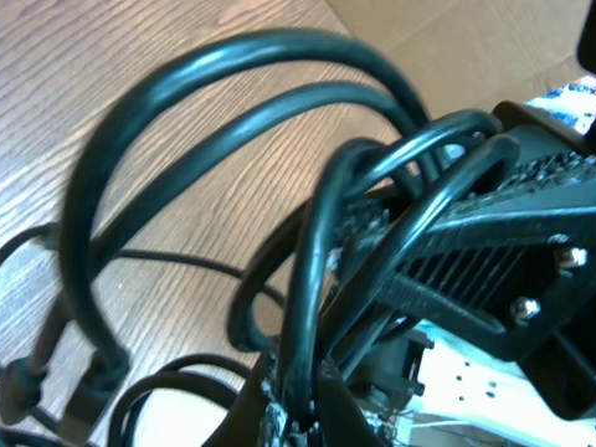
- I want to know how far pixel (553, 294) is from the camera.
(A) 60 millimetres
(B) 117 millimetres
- B
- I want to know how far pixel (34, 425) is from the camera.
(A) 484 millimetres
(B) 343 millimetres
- B
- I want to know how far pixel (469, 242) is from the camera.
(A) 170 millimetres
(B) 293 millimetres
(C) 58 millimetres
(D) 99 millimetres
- D
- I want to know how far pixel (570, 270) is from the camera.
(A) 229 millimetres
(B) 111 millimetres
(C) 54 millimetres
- B
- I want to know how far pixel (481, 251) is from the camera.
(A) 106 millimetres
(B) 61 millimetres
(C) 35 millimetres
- A
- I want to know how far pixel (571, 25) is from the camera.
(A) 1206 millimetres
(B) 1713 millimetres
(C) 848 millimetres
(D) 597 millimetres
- D
